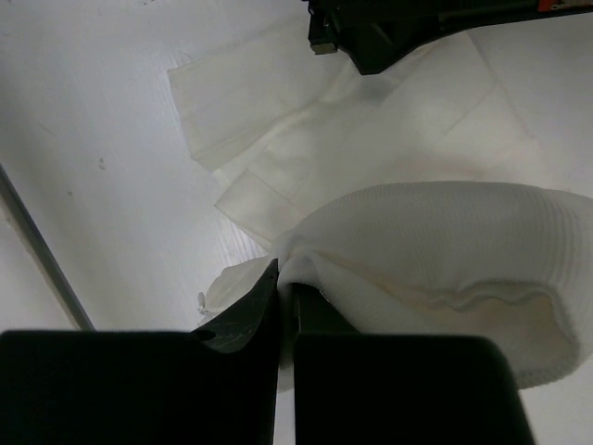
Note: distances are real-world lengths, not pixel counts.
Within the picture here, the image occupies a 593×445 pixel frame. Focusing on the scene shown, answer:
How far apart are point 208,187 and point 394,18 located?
18.1cm

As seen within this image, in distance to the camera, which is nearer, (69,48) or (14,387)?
(14,387)

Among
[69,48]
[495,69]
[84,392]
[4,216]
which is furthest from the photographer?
[4,216]

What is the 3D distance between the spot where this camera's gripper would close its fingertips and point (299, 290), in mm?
43

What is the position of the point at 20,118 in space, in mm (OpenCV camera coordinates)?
(-208, -74, 263)

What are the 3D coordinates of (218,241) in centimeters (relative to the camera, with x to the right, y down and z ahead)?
(-6.7, 1.7, 28.2)

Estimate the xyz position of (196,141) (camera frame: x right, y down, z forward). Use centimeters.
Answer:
(-7.5, -5.5, 25.4)

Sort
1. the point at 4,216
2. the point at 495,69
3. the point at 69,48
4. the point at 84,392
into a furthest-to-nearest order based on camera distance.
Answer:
the point at 4,216 > the point at 69,48 > the point at 495,69 > the point at 84,392

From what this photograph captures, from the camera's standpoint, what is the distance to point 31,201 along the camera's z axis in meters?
0.289

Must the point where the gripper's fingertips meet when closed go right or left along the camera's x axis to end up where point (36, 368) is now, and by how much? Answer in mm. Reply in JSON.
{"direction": "left", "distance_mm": 18}

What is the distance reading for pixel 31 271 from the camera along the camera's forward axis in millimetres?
310

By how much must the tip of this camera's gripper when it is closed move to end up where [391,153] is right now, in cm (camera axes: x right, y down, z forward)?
(6.3, -6.3, 9.1)

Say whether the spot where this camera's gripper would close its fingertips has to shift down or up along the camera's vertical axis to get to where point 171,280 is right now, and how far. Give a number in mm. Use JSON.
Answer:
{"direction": "down", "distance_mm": 31}

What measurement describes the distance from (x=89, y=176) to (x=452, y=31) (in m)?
0.263

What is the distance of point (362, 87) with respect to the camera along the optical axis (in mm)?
228

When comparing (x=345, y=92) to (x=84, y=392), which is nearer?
(x=84, y=392)

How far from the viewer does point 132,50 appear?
9.29 inches

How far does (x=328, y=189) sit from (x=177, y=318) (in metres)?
0.179

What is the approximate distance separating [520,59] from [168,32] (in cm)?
21.7

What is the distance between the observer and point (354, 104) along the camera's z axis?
0.233m

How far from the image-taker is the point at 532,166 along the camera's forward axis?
23.4cm

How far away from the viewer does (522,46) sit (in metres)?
0.211

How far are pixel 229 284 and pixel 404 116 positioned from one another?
6.98 inches

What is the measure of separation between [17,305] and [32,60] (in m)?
0.216

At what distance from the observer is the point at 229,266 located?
0.951 feet

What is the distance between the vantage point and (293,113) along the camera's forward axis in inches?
9.43
